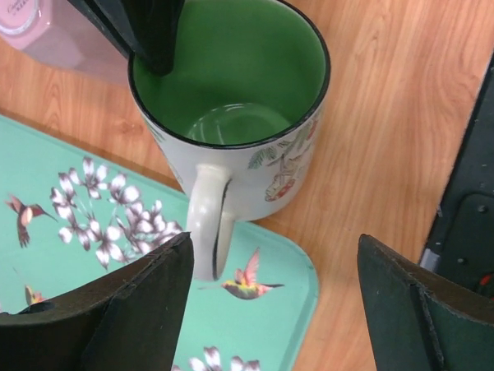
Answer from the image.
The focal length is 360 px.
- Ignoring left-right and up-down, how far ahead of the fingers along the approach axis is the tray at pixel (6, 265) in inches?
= 4.7
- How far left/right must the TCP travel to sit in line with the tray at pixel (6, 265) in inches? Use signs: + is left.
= +12.6
